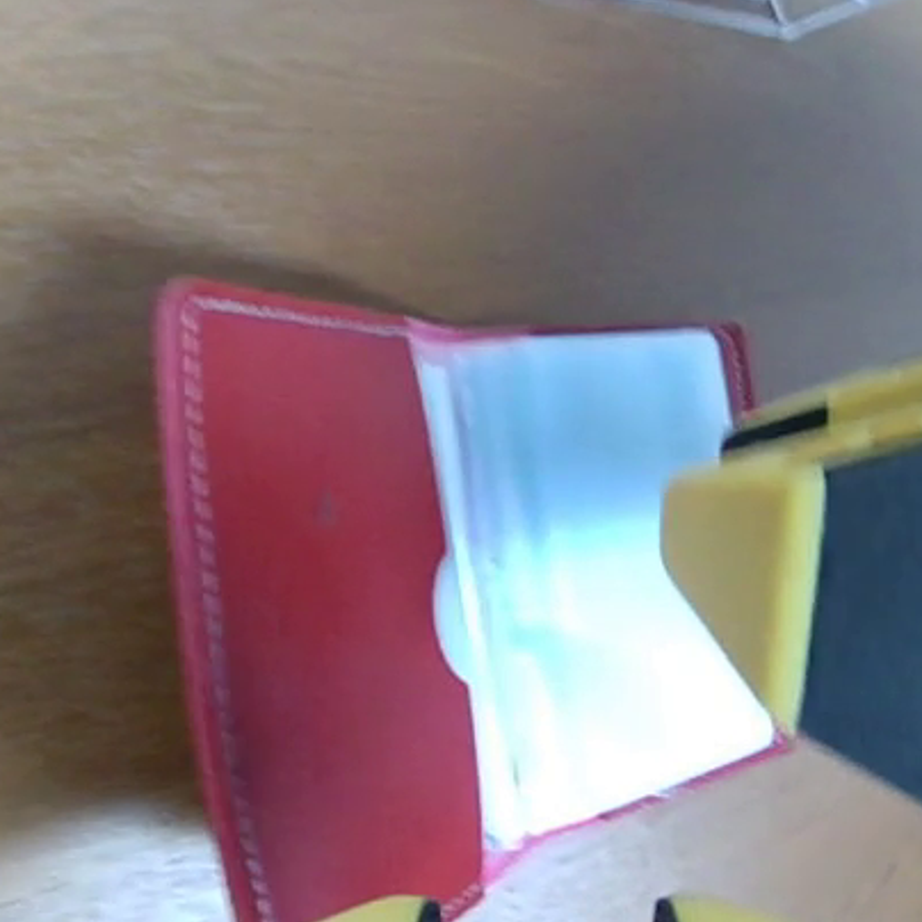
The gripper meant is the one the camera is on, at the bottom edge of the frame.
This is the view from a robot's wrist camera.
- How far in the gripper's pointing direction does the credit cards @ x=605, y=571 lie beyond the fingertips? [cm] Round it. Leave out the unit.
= 10
